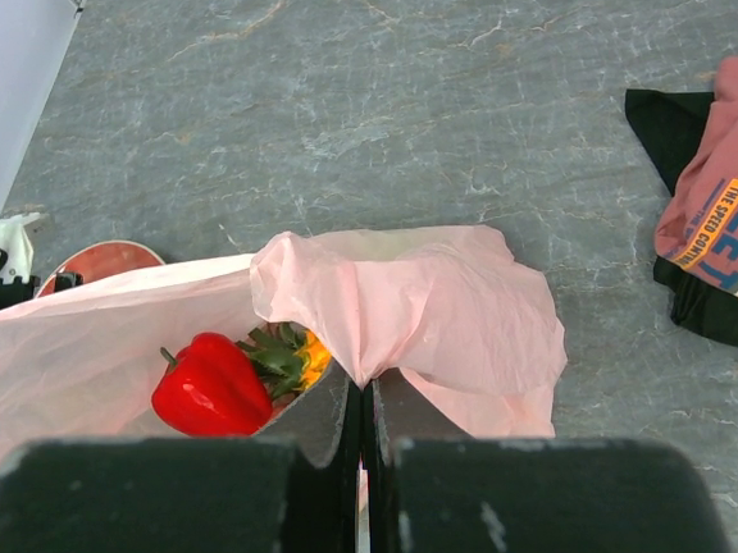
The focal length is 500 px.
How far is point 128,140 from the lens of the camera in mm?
644

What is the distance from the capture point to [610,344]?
0.421 meters

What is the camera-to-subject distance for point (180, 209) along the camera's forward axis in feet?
1.935

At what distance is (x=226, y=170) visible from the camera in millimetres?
586

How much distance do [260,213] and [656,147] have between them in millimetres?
397

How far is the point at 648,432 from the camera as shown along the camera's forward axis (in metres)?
0.397

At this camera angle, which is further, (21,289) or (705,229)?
(21,289)

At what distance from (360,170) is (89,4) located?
547 millimetres

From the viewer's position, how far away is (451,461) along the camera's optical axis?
33 mm

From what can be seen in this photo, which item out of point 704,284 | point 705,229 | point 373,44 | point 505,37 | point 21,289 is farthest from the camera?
point 373,44

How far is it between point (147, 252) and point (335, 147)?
0.776 feet

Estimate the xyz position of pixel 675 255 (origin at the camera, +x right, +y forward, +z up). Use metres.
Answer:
(0.229, 0.370, 0.016)

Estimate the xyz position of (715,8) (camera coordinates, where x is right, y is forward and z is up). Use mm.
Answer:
(331, 472, 256)

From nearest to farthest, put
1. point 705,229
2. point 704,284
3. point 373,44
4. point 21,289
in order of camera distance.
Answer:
1. point 705,229
2. point 704,284
3. point 21,289
4. point 373,44

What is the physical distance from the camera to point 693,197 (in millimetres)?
368

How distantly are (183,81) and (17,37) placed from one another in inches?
12.45

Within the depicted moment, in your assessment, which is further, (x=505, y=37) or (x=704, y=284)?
(x=505, y=37)

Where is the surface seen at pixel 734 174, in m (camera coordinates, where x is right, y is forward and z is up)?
(0.268, 0.362, 0.075)

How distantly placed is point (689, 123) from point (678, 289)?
0.152 metres

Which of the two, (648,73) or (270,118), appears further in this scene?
(270,118)

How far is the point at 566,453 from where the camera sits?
0.110ft

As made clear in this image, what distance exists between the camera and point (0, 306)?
412 mm

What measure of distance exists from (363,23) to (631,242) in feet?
1.270
